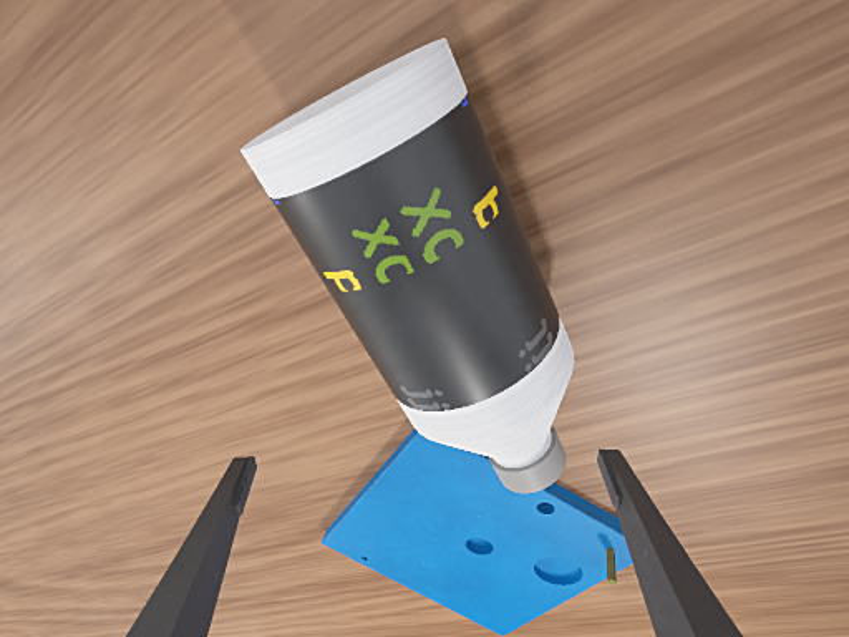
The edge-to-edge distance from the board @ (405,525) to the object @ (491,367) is 0.03 m.
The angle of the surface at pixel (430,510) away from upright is 90°.
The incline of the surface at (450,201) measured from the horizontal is 46°.
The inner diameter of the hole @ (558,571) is 0.03 m.
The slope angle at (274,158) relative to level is 21°.
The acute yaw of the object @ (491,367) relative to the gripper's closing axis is 65°.
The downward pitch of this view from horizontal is 53°.
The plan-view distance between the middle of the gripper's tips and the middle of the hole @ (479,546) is 0.17 m.
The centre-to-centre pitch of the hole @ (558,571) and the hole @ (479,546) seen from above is 0.05 m.
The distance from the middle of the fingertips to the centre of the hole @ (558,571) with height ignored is 0.19 m.
